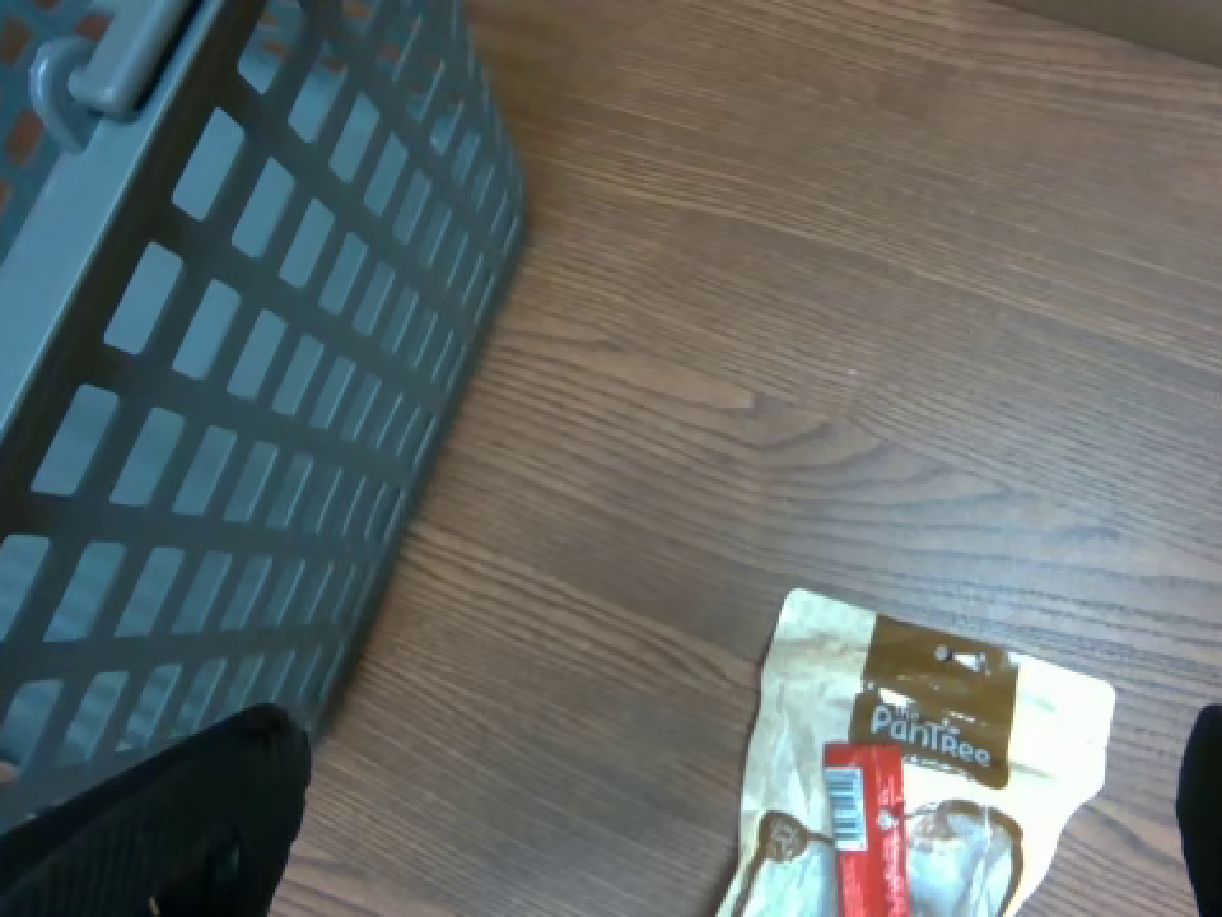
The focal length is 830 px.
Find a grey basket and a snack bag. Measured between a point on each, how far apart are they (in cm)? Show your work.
Grey basket: at (179, 431), depth ≈ 21.6 cm
Snack bag: at (925, 750), depth ≈ 35.6 cm
Offset across the image ≈ 26.5 cm
Depth offset = 35.6 - 21.6 = 14.0 cm
Total distance = √(offset across the image² + depth offset²) = √(26.5² + 14.0²) = 30.0 cm
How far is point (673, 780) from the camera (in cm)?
38.8
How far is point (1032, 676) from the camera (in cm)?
38.1
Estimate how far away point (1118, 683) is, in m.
0.381
